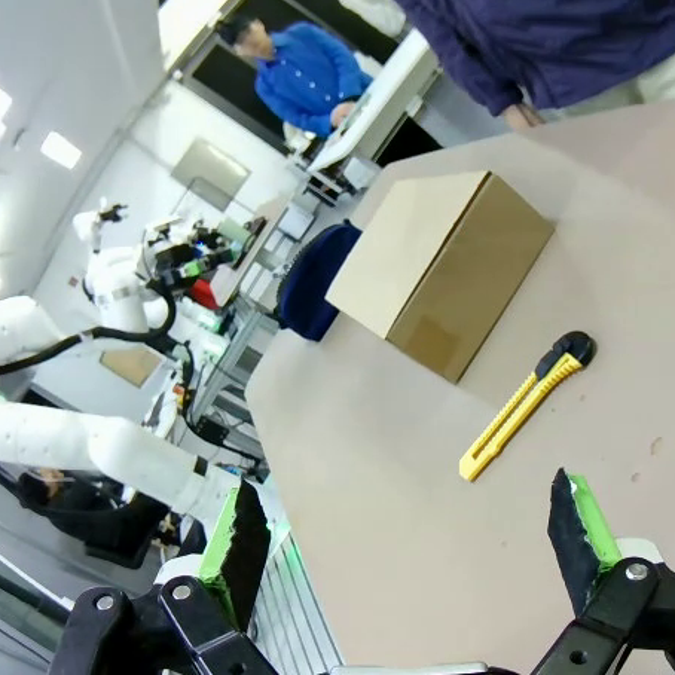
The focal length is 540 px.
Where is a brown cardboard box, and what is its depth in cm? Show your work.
Location: (434, 269)
Endpoints: (388, 341), (494, 175)
Size in the image = sqrt((494 - 388)^2 + (341 - 175)^2) = 197 px
True size ≈ 18.2 cm
Distance from the camera = focal length * true size / size in the image = 540 * 18.2 / 197 = 49.9 cm
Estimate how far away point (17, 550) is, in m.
2.88
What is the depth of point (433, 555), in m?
0.40
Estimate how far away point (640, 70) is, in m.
0.55
